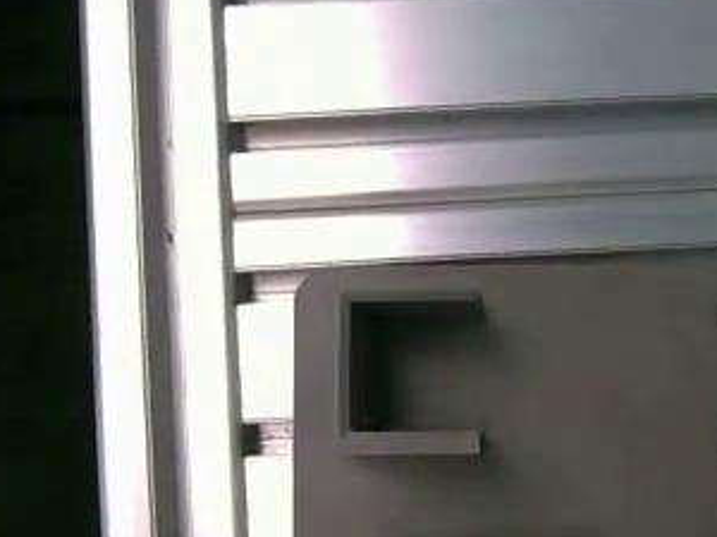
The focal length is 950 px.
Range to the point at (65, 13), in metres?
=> 1.190
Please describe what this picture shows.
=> The picture shows a flat grey plate with a raised bracket on it, lying against a silvery, metallic-looking grooved surface with a bright vertical rail at its left edge and a dark area beyond.
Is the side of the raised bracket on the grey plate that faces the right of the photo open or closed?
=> The right-facing side of the bracket is open.
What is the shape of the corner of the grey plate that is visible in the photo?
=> The visible corner of the grey plate is rounded.
